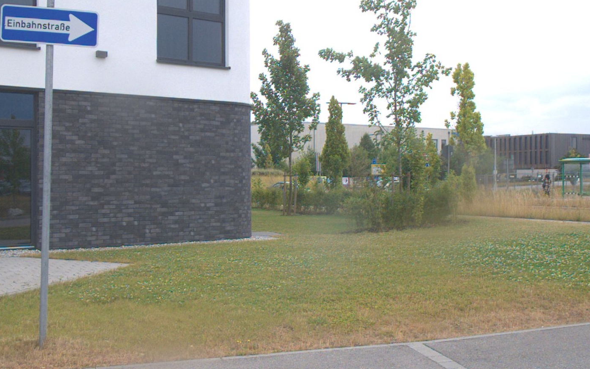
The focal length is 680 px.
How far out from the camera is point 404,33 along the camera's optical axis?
59.8 ft

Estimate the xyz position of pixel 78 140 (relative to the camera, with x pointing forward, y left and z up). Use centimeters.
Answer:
(1292, 418, 80)

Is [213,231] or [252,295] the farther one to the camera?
[213,231]

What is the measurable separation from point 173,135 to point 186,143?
1.10 ft

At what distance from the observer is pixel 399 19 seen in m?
18.1

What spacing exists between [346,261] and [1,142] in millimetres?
6824

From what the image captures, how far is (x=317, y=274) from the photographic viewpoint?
376 inches

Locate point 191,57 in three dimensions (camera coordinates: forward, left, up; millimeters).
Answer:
(14516, 2214, 2606)

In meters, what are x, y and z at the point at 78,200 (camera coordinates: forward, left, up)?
(12.92, 4.17, -0.30)

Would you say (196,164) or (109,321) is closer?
(109,321)

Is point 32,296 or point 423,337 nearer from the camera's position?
point 423,337

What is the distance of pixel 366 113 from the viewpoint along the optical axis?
715 inches

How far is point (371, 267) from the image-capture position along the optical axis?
10015 mm

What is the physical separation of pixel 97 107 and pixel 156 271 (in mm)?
4422

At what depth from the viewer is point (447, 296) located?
7916 millimetres

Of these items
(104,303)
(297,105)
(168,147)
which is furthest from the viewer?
(297,105)

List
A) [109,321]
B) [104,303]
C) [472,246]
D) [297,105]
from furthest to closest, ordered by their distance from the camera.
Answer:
[297,105]
[472,246]
[104,303]
[109,321]

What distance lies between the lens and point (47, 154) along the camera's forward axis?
494 inches

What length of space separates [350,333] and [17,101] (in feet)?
28.5

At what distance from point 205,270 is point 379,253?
11.1 ft

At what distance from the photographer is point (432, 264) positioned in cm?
1020

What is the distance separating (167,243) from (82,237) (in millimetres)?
1778

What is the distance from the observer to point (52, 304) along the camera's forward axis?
7.73 metres
